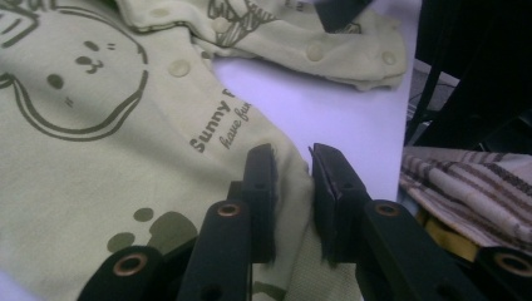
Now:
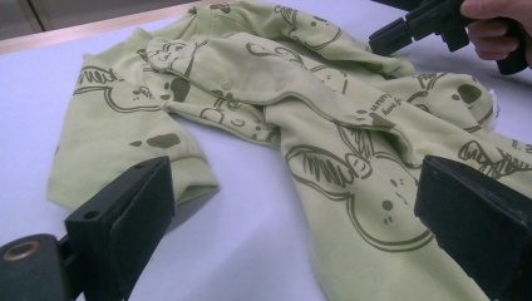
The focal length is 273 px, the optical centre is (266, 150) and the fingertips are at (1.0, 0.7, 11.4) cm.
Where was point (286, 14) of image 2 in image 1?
out of view
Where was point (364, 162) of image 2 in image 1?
[21, 16]
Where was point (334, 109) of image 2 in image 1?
out of view
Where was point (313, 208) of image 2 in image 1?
out of view
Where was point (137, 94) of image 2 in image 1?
out of view
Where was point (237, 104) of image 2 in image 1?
out of view
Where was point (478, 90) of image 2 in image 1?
out of view
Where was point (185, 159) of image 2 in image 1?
out of view
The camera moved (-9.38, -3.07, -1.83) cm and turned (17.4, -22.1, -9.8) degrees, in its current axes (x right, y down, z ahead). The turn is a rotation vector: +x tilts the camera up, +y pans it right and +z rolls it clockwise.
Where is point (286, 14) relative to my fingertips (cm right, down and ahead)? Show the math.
Same point in image 1: out of view, so can't triangulate
Depth ≈ 28.7 cm
Right of the camera = (x − centre x) × depth ÷ focal length = (286 − 266) × 28.7 ÷ 273 = 2.1 cm
Down from the camera = (y − centre y) × depth ÷ focal length = (14 − 150) × 28.7 ÷ 273 = -14.3 cm
Offset = (right, down, depth) − fingertips = (2.1, -14.3, 28.7) − (1.0, 0.7, 11.4) = (1.1, -15.0, 17.3) cm
Between the fingers? no
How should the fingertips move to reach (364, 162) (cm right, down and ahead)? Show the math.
Same point in image 1: (21, 16)
Lens distortion: small
Without the rotation = (21, 16) rotated by (-17.4, 22.1, 9.8) degrees = (192, 103)
Shift in x = 192 − 364 = -172 px
Pixels from centre = 192 − 266 = -74 px
Depth = (focal length × move right − pixels from centre × move ahead) ÷ shift = (273 × (-9.38) − (-74) × (-1.83)) ÷ (-172) = (-2560.74 − 135.42) ÷ (-172) = -2696.16 ÷ (-172) = 15.7 cm
Right of the camera = (x − centre x) × depth ÷ focal length = (364 − 266) × 15.7 ÷ 273 = 5.6 cm
Down from the camera = (y − centre y) × depth ÷ focal length = (162 − 150) × 15.7 ÷ 273 = 0.7 cm
Offset = (right, down, depth) − fingertips = (5.6, 0.7, 15.7) − (1.0, 0.7, 11.4) = (4.6, 0.0, 4.3) cm
Between the fingers? no
